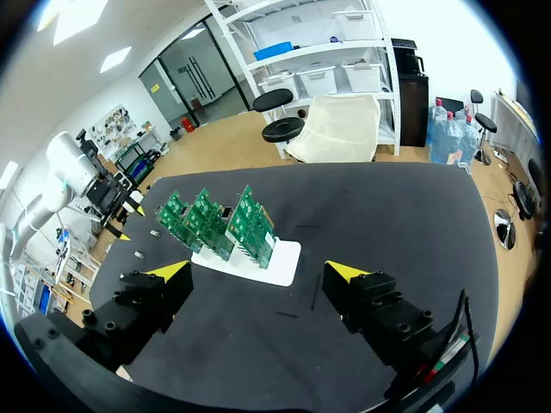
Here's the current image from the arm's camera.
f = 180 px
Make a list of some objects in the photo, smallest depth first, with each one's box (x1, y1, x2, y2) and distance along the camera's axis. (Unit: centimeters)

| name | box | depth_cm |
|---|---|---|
| green circuit board | [226, 185, 276, 268] | 22.1 |
| green circuit board | [183, 188, 234, 261] | 25.6 |
| green circuit board | [157, 191, 203, 253] | 27.4 |
| white plastic stand | [191, 237, 301, 287] | 27.5 |
| clear plastic storage bin | [342, 61, 382, 93] | 91.8 |
| blue plastic tray | [254, 42, 293, 61] | 96.5 |
| clear plastic storage bin | [296, 62, 337, 97] | 106.0 |
| beige cloth chair | [286, 96, 381, 163] | 107.1 |
| clear plastic storage bin | [258, 71, 299, 100] | 114.3 |
| black round stool | [253, 89, 305, 143] | 115.5 |

